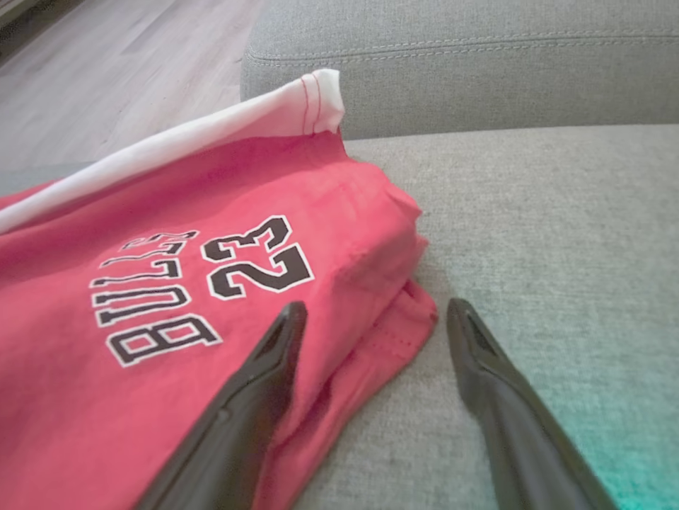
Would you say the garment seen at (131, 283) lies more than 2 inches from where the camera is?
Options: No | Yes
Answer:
Yes
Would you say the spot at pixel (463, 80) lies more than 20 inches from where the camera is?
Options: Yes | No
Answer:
No
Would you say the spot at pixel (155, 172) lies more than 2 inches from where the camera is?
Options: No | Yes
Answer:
Yes
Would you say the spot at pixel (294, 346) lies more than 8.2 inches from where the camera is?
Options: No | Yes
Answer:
No
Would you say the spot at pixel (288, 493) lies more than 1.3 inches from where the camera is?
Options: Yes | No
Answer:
Yes
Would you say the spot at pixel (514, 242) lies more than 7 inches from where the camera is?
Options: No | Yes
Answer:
No
